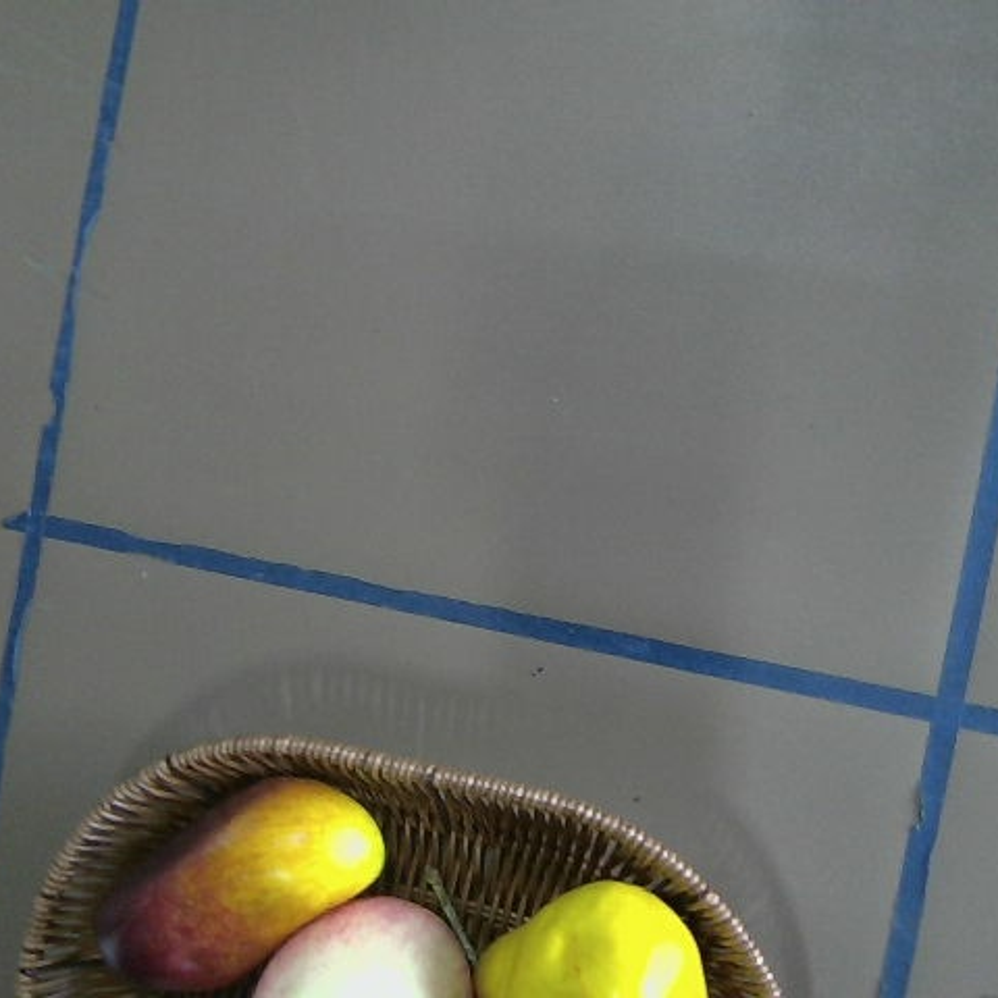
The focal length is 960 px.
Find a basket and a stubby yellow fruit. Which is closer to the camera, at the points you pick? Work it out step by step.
Basket: pixel (508, 847), depth ≈ 38.2 cm
Stubby yellow fruit: pixel (606, 940), depth ≈ 31.9 cm
Depths: 31.9 < 38.2
Closer to the camera: stubby yellow fruit
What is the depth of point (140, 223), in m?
0.432
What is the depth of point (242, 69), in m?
0.423
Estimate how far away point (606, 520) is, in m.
0.391
